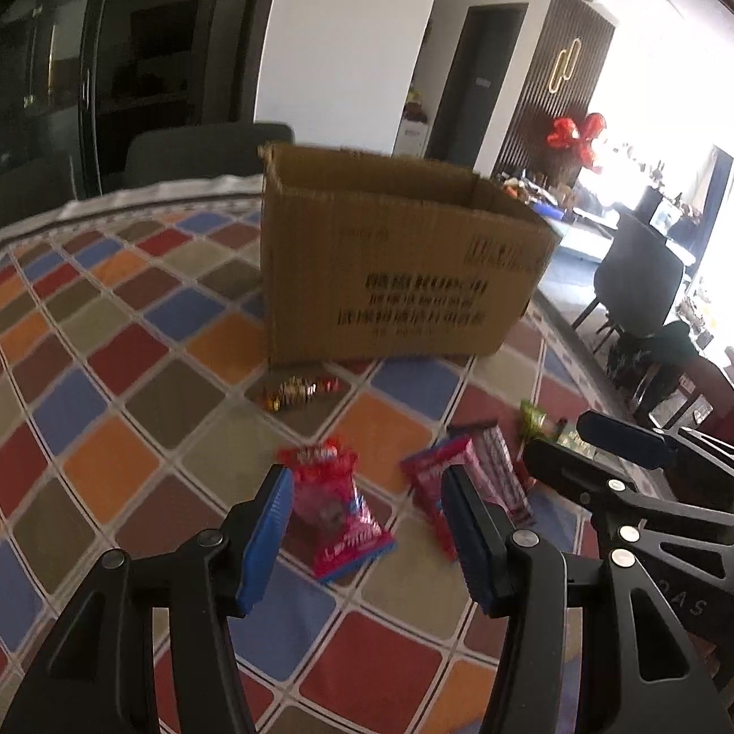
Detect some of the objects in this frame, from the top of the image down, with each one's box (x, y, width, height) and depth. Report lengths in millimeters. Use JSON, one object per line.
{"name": "red bow", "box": [546, 113, 61, 60], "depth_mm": 1726}
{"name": "gray chair", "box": [124, 122, 170, 66], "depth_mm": 534}
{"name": "cardboard box", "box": [261, 143, 298, 222], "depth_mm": 212}
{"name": "gray chair", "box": [572, 214, 112, 137], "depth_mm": 984}
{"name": "pink snack package", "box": [400, 435, 106, 125], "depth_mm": 238}
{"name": "pink snack package", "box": [279, 439, 116, 144], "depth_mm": 191}

